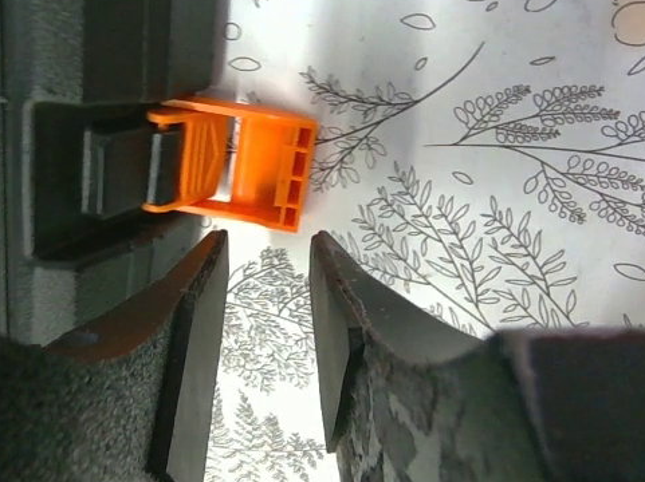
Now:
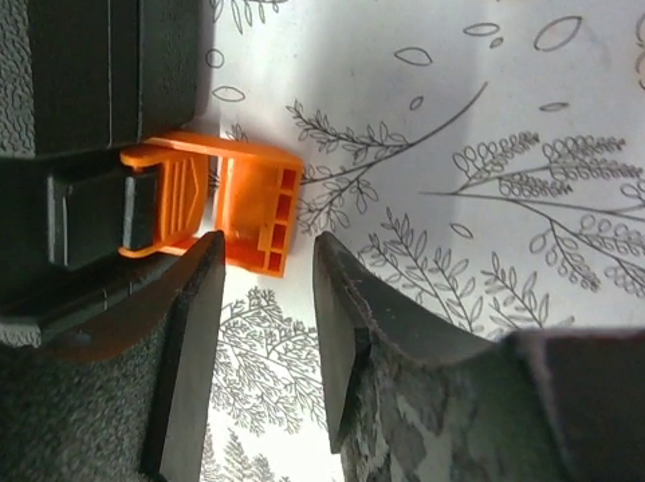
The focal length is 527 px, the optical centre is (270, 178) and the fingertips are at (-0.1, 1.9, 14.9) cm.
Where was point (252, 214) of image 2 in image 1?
[268, 173]
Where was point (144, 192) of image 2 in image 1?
[168, 149]
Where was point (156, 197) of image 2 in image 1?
[178, 156]
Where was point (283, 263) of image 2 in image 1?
[297, 218]
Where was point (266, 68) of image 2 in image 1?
[281, 39]
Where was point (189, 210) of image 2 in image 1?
[208, 171]
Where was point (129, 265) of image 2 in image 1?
[152, 221]
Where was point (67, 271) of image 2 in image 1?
[100, 219]
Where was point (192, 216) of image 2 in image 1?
[211, 176]
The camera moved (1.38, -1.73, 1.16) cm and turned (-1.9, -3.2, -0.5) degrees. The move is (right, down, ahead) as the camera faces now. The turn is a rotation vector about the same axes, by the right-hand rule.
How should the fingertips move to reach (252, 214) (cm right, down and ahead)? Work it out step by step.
Same point in image 1: (268, 173)
Lens distortion: small
With the camera's turn undone = (268, 173) rotated by (1.9, 3.2, 0.5) degrees = (298, 156)
Parallax in y = 156 - 214 = -58 px
Pixels from centre = 156 - 178 = -22 px
Depth = (focal length * move down - pixels from centre * move ahead) / parallax = (527 * (-1.73) - (-22) * 1.16) / (-58) = (-911.71 - (-25.52)) / (-58) = -886.19 / (-58) = 15.3 cm
Right of the camera = (x - centre x) * depth / focal length = (252 - 270) * 15.3 / 527 = -0.5 cm
Down from the camera = (y - centre y) * depth / focal length = (214 - 178) * 15.3 / 527 = 1.0 cm
Offset = (right, down, depth) - fingertips = (-0.5, 1.0, 15.3) - (-0.1, 1.9, 14.9) = (-0.4, -0.9, 0.4) cm
If I closed now, would that point be between the fingertips? maybe
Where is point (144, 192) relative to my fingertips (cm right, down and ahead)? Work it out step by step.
Same point in image 1: (168, 149)
Lens distortion: small
With the camera's turn undone = (168, 149) rotated by (1.9, 3.2, 0.5) degrees = (198, 131)
Parallax in y = 131 - 192 = -61 px
Pixels from centre = 131 - 178 = -47 px
Depth = (focal length * move down - pixels from centre * move ahead) / parallax = (527 * (-1.73) - (-47) * 1.16) / (-61) = (-911.71 - (-54.52)) / (-61) = -857.19 / (-61) = 14.1 cm
Right of the camera = (x - centre x) * depth / focal length = (144 - 270) * 14.1 / 527 = -3.4 cm
Down from the camera = (y - centre y) * depth / focal length = (192 - 178) * 14.1 / 527 = 0.4 cm
Offset = (right, down, depth) - fingertips = (-3.4, 0.4, 14.1) - (-0.1, 1.9, 14.9) = (-3.3, -1.5, -0.8) cm
If I closed now, would that point be between the fingertips? maybe
